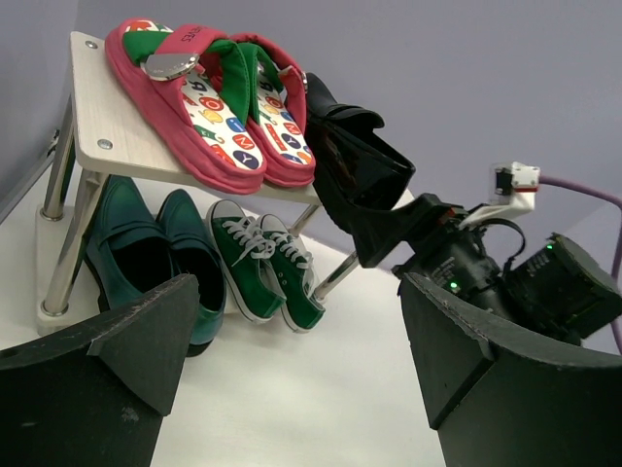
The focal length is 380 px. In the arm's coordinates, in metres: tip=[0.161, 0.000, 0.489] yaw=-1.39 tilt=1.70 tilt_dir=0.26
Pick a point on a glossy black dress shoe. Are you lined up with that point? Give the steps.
Glossy black dress shoe: at (362, 172)
Where the gripper would land, going straight down: below the image
Offset right in the image ≈ 0.117 m
Offset up in the image ≈ 0.267 m
Image right, in the arm's axes = (cos(yaw), sin(yaw)) = (cos(-1.39), sin(-1.39)) = (0.180, -0.984)
Image up, in the arm's axes = (-sin(yaw), cos(yaw)) = (0.984, 0.180)
Move = offset right · image right + offset up · image up = 0.117 · (0.180, -0.984) + 0.267 · (0.984, 0.180) = (0.284, -0.067) m
New position = tip + move = (0.161, 0.000) + (0.284, -0.067) = (0.445, -0.067) m
Length of the move = √(0.284² + (-0.067)²) = 0.292 m
Lined up (within 0.02 m)? 0.292 ≥ 0.02, so no
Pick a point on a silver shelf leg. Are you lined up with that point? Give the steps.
Silver shelf leg: at (91, 185)
Where the gripper would land, going straight down: below the image
Offset right in the image ≈ -0.121 m
Offset up in the image ≈ 0.192 m
Image right, in the arm's axes = (cos(yaw), sin(yaw)) = (cos(-1.39), sin(-1.39)) = (0.180, -0.984)
Image up, in the arm's axes = (-sin(yaw), cos(yaw)) = (0.984, 0.180)
Move = offset right · image right + offset up · image up = -0.121 · (0.180, -0.984) + 0.192 · (0.984, 0.180) = (0.167, 0.154) m
New position = tip + move = (0.161, 0.000) + (0.167, 0.154) = (0.328, 0.154) m
Length of the move = √(0.167² + 0.154²) = 0.227 m
Lined up (within 0.02 m)? 0.227 ≥ 0.02, so no
